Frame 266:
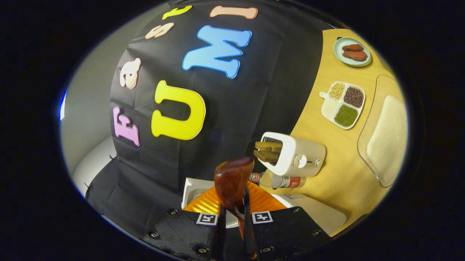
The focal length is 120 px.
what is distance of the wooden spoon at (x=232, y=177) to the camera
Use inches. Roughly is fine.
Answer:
3 inches
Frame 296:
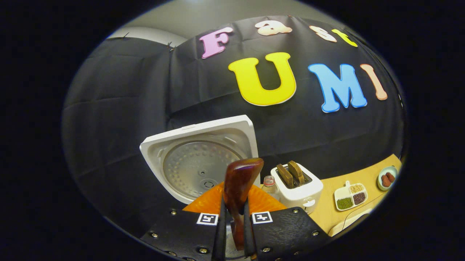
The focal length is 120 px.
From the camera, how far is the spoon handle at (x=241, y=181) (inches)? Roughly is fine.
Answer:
3 inches
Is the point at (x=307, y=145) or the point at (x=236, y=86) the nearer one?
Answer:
the point at (x=307, y=145)
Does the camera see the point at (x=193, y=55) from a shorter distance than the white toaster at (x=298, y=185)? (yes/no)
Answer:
no
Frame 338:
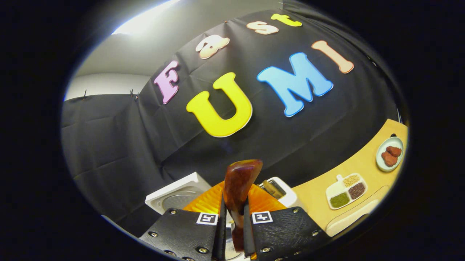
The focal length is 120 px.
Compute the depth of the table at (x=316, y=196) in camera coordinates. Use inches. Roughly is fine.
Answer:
12 inches
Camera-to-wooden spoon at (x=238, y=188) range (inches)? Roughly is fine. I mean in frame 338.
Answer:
3 inches
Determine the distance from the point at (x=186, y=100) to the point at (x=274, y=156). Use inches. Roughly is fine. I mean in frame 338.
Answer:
24 inches
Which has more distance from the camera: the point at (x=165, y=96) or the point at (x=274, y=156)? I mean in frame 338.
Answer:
the point at (x=165, y=96)
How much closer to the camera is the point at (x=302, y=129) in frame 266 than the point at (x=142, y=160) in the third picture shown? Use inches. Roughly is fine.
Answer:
13 inches
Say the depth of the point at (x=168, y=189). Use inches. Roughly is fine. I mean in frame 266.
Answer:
29 inches
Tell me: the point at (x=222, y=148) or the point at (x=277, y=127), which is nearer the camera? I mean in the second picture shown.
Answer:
the point at (x=222, y=148)
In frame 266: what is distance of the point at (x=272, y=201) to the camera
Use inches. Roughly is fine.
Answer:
3 inches
